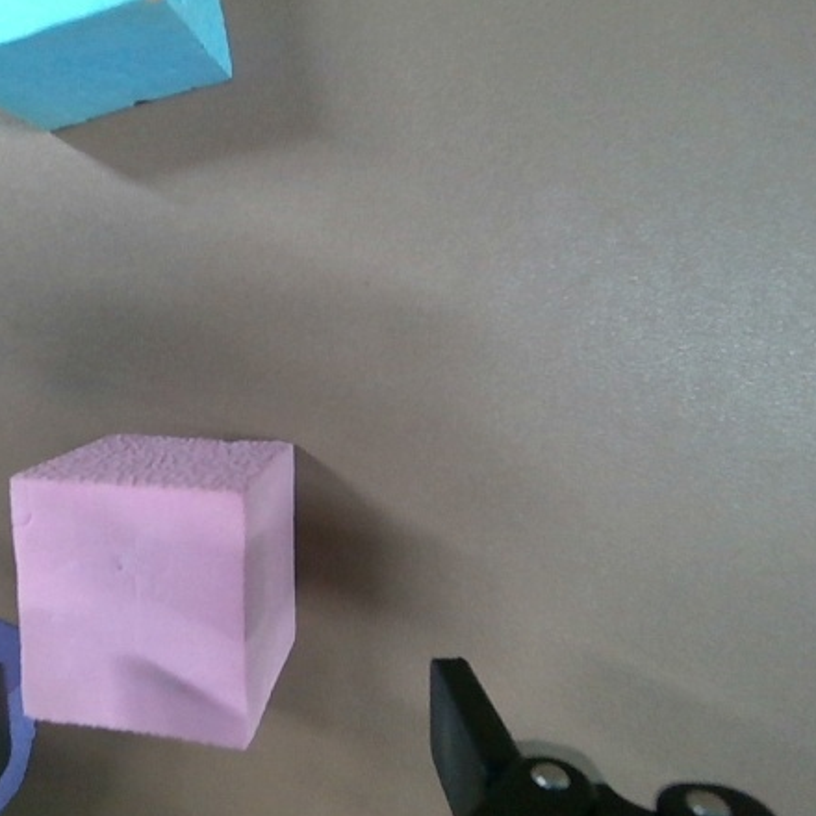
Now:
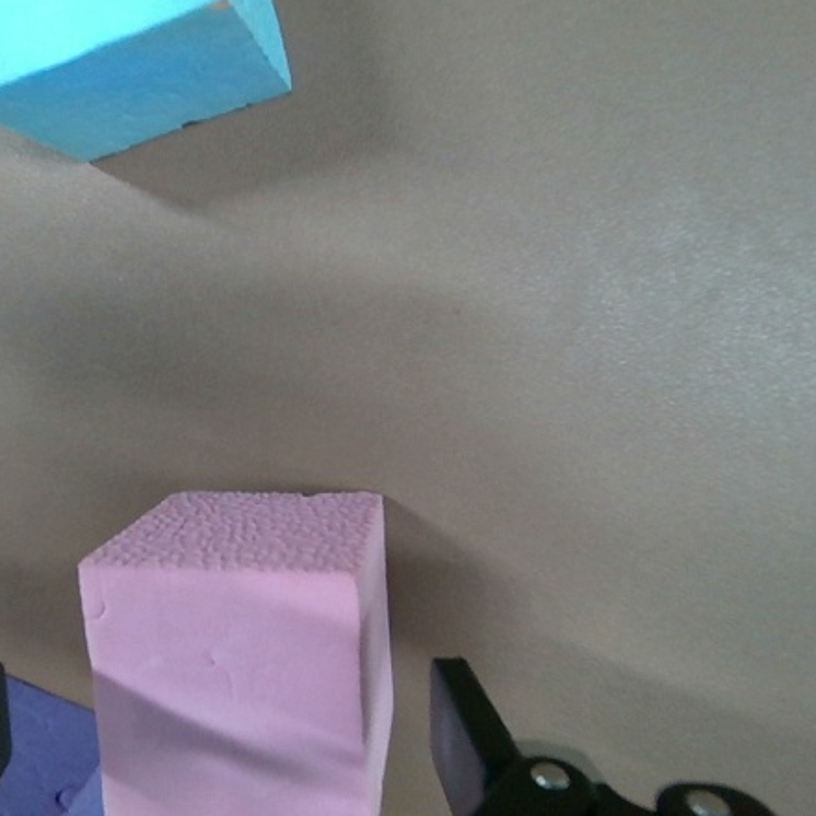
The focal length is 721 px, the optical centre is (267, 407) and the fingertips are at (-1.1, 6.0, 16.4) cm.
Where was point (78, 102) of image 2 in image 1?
[35, 75]
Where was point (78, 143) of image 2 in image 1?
[40, 114]
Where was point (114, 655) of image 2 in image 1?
[37, 558]
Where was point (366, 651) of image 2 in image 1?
[257, 566]
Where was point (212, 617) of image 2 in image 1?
[121, 527]
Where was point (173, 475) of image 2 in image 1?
[111, 419]
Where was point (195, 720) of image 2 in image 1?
[102, 617]
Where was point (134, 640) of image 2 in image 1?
[55, 546]
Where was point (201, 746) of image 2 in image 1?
[107, 641]
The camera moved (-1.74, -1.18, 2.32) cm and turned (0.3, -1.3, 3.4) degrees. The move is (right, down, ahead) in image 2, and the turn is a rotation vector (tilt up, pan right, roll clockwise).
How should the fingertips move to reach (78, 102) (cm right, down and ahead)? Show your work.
In image 1: (35, 75)
Lens distortion: small
Without the rotation = (35, 75) rotated by (-0.3, 1.3, -3.4) degrees = (35, 96)
Parallax in x = 35 - 78 = -43 px
Pixels from centre = 35 - 267 = -232 px
Depth = (focal length · move right - pixels from centre · move ahead) / parallax = (721 · (-1.74) - (-232) · 2.32) / (-43) = (-1254.54 - (-538.24)) / (-43) = -716.3 / (-43) = 16.7 cm
Right of the camera = (x - centre x) · depth / focal length = (78 - 267) · 16.7 / 721 = -4.4 cm
Down from the camera = (y - centre y) · depth / focal length = (102 - 407) · 16.7 / 721 = -7.1 cm
From the fingertips = (right, down, depth) - fingertips = (-4.4, -7.1, 16.7) - (-1.1, 6.0, 16.4) = (-3.3, -13.1, 0.3) cm
Is that point where the fingertips would close? no
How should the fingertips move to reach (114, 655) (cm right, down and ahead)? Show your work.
In image 1: (37, 558)
Lens distortion: small
Without the rotation = (37, 558) rotated by (-0.3, 1.3, -3.4) degrees = (64, 574)
Parallax in y = 574 - 655 = -81 px
Pixels from centre = 574 - 407 = 167 px
Depth = (focal length · move down - pixels from centre · move ahead) / parallax = (721 · (-1.18) - 167 · 2.32) / (-81) = (-850.78 - 387.44) / (-81) = -1238.22 / (-81) = 15.3 cm
Right of the camera = (x - centre x) · depth / focal length = (114 - 267) · 15.3 / 721 = -3.2 cm
Down from the camera = (y - centre y) · depth / focal length = (655 - 407) · 15.3 / 721 = 5.3 cm
From the fingertips = (right, down, depth) - fingertips = (-3.2, 5.3, 15.3) - (-1.1, 6.0, 16.4) = (-2.1, -0.7, -1.1) cm
Is that point where the fingertips would close? maybe
